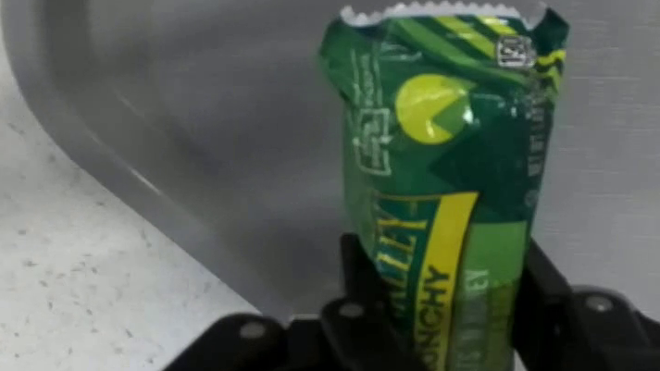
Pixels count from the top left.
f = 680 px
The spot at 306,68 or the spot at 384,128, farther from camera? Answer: the spot at 306,68
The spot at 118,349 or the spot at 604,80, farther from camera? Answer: the spot at 118,349
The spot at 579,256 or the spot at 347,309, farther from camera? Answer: the spot at 579,256
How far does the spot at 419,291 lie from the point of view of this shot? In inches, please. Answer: 6 inches
